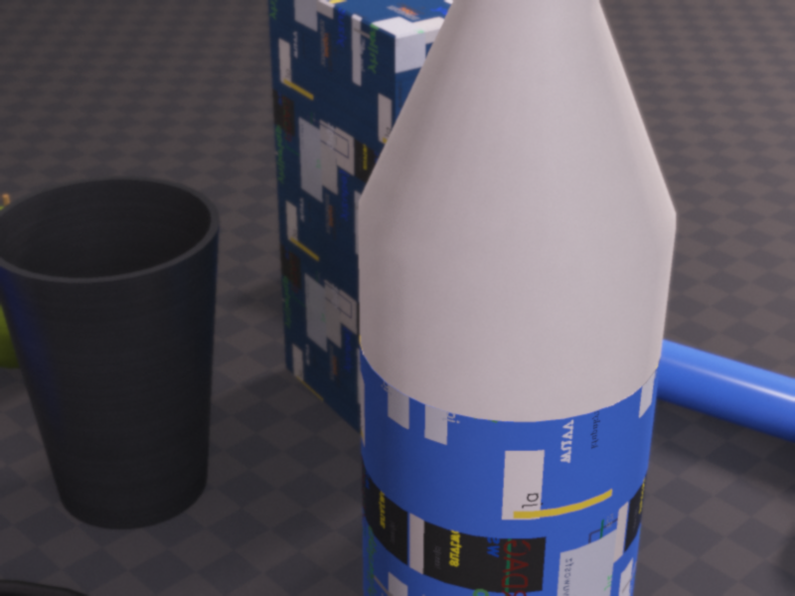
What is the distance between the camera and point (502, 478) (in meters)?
0.315

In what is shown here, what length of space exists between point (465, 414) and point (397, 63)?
179 mm

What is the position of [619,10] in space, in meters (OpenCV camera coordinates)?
(0.173, -0.224, 1.041)

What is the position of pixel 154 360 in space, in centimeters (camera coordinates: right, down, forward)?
(-8.4, 2.1, 46.2)

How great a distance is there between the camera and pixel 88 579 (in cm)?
48.0

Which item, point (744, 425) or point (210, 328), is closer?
point (210, 328)

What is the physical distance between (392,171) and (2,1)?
2.758 ft

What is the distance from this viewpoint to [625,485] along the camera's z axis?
33.2 centimetres

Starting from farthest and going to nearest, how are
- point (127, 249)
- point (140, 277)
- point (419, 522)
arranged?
point (127, 249) → point (140, 277) → point (419, 522)

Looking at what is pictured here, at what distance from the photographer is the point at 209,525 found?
50.5 cm

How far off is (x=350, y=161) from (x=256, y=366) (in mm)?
141

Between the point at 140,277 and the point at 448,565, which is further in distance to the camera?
the point at 140,277

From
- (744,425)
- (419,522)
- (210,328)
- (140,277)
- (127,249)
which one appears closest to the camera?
(419,522)

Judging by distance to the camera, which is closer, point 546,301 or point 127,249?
point 546,301

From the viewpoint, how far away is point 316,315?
0.557 meters

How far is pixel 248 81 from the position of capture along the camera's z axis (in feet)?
2.974

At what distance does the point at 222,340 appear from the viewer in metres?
0.620

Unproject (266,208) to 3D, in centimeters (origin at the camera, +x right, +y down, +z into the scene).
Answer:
(-7.2, -5.0, 74.0)

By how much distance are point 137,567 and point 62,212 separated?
0.135m

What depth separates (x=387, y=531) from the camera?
343 mm

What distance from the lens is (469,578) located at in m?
0.332

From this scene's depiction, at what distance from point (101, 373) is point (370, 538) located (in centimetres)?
14.4

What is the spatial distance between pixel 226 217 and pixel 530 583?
1.424 feet
